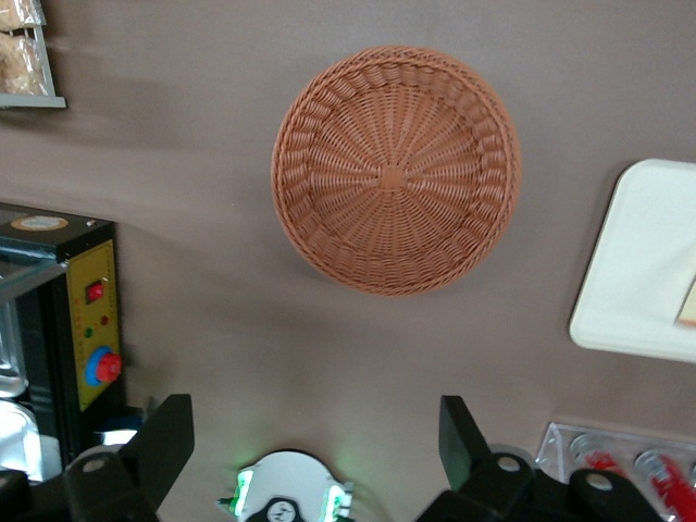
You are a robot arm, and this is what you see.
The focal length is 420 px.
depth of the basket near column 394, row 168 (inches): 21
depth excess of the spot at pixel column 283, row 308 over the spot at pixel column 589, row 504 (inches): 21
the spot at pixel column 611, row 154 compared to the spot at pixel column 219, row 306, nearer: spot at pixel column 611, row 154
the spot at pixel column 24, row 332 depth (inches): 21
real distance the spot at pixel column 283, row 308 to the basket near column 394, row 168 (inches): 10
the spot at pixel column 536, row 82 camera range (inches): 20
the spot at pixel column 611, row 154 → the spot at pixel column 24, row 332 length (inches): 30
